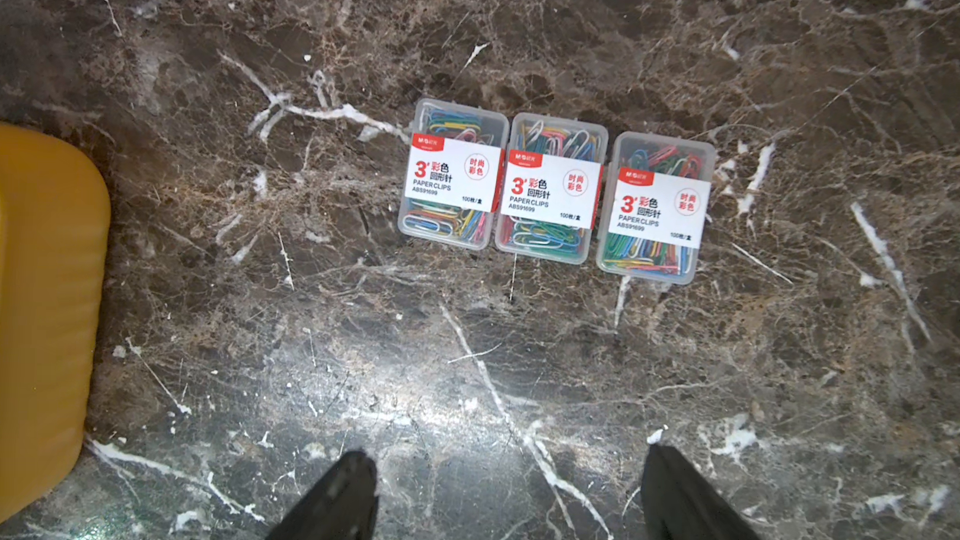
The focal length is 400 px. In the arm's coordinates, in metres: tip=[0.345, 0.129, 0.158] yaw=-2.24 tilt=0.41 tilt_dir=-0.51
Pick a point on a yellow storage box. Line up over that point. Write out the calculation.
Yellow storage box: at (46, 194)
Going straight down, the gripper lands at: (528, 318)
Offset right in the image: about -0.256 m
Offset up in the image: about 0.066 m
Image right, in the arm's axes = (cos(yaw), sin(yaw)) = (cos(-2.24), sin(-2.24)) = (-0.620, -0.784)
Image up, in the arm's axes = (-sin(yaw), cos(yaw)) = (0.784, -0.620)
Move = offset right * image right + offset up * image up = -0.256 * (-0.620, -0.784) + 0.066 * (0.784, -0.620) = (0.210, 0.160) m
Goal = tip + move = (0.345, 0.129) + (0.210, 0.160) = (0.555, 0.289) m
Length of the move = sqrt(0.210^2 + 0.160^2) = 0.264 m
Lined up before the move (within 0.02 m)? 0.264 >= 0.02, so no
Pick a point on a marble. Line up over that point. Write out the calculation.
Marble: at (841, 33)
Going straight down, the gripper lands at: (528, 318)
Offset right in the image: about 0.168 m
Offset up in the image: about 0.152 m
Image right, in the arm's axes = (cos(yaw), sin(yaw)) = (cos(-2.24), sin(-2.24)) = (-0.620, -0.784)
Image up, in the arm's axes = (-sin(yaw), cos(yaw)) = (0.784, -0.620)
Move = offset right * image right + offset up * image up = 0.168 * (-0.620, -0.784) + 0.152 * (0.784, -0.620) = (0.015, -0.226) m
Goal = tip + move = (0.345, 0.129) + (0.015, -0.226) = (0.360, -0.097) m
Length of the move = sqrt(0.015^2 + (-0.226)^2) = 0.226 m
Lined up before the move (within 0.02 m)? 0.226 >= 0.02, so no
